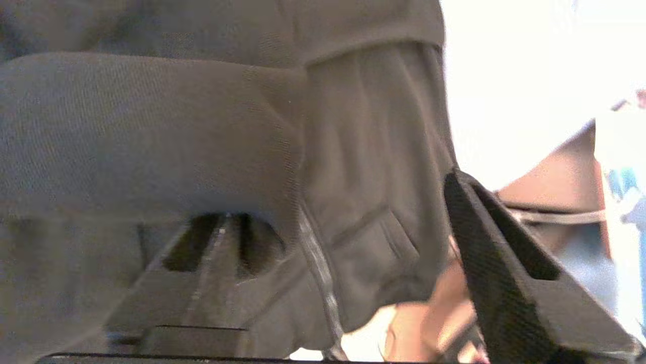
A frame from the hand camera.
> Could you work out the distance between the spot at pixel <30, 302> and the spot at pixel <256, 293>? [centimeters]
Estimated: 14.7 centimeters.
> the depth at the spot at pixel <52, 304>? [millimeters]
The depth is 188 millimeters.
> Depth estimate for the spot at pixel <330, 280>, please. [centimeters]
The spot at pixel <330, 280> sits about 34.1 centimeters away.
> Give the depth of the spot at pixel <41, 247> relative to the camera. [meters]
About 0.188 meters.
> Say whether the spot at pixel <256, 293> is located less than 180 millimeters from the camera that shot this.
no
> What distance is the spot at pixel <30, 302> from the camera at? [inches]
7.2 inches or so.
